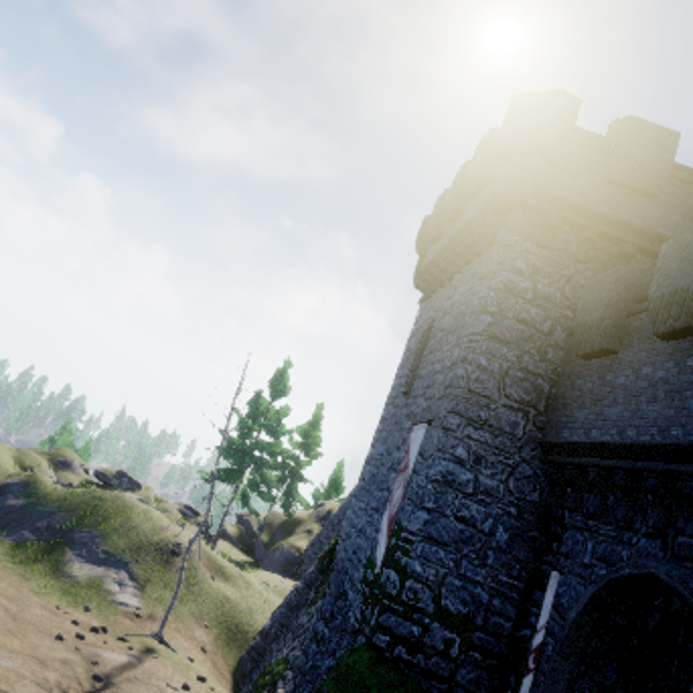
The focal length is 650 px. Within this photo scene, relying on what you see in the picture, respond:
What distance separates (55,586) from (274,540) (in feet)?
83.8

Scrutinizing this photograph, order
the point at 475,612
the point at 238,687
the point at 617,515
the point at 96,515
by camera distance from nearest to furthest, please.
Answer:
1. the point at 617,515
2. the point at 475,612
3. the point at 238,687
4. the point at 96,515

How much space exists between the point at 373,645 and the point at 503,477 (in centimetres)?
472

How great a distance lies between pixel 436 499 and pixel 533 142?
30.2 ft

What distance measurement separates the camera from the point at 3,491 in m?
29.2

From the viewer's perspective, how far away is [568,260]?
56.5 feet

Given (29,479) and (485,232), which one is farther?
(29,479)

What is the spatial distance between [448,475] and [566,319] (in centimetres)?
489

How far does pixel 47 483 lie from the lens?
29.9 meters

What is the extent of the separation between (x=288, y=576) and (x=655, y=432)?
35.4 meters

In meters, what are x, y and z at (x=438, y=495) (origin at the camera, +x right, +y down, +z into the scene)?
(2.03, 3.28, 16.03)

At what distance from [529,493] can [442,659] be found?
4070 mm

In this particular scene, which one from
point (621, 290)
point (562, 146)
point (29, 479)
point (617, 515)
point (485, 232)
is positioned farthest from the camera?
point (29, 479)

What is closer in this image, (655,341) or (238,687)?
(655,341)

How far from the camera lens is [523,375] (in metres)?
16.7

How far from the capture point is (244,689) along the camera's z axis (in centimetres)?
2298

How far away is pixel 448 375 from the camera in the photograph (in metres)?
17.6

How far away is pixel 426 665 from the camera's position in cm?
1551

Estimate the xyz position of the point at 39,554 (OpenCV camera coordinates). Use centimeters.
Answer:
(-1128, 743, 2393)

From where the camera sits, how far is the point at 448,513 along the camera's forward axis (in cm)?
1600

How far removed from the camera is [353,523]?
75.3ft

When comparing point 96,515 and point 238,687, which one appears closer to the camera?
point 238,687

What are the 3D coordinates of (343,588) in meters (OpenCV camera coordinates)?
(-0.22, 6.89, 20.43)
